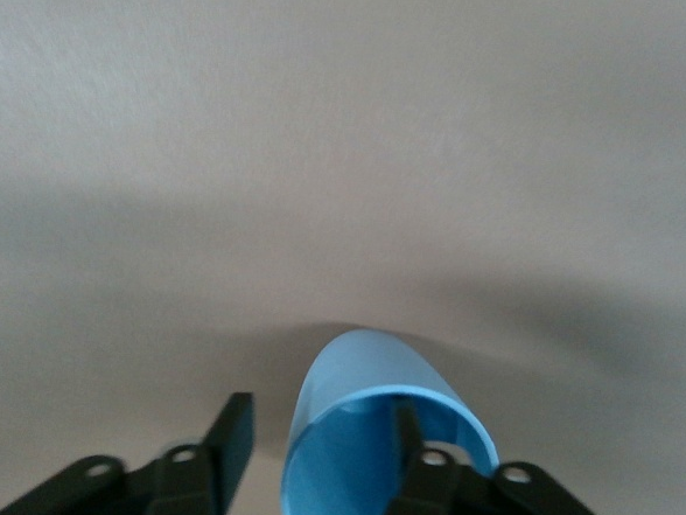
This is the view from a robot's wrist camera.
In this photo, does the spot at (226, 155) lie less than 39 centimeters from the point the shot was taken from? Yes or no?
yes

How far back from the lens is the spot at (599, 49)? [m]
around 0.234 meters

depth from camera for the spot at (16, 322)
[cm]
around 24.2 centimeters

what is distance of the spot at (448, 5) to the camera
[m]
around 0.227 meters

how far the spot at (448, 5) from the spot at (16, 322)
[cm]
around 28.0 centimeters

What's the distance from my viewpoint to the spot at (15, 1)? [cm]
around 21.8 centimeters

